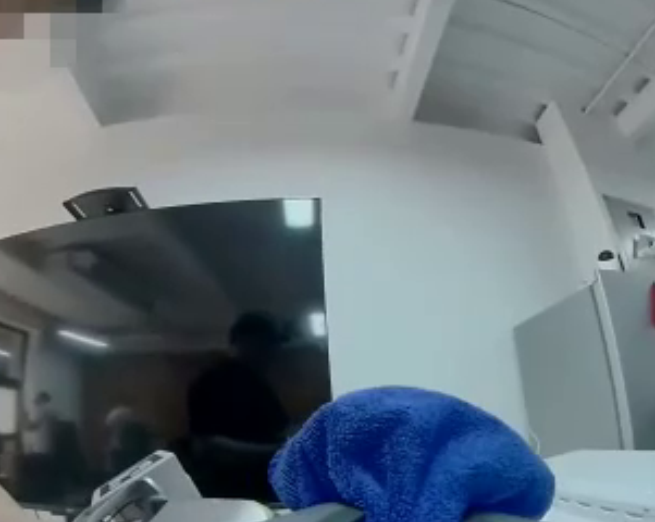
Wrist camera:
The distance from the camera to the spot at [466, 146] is 5.6 feet.
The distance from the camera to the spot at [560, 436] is 2.7 feet.
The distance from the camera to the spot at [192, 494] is 0.6 feet.
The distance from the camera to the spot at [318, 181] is 5.1 feet.
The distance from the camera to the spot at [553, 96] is 5.5 feet.
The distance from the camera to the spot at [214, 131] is 5.6 feet.
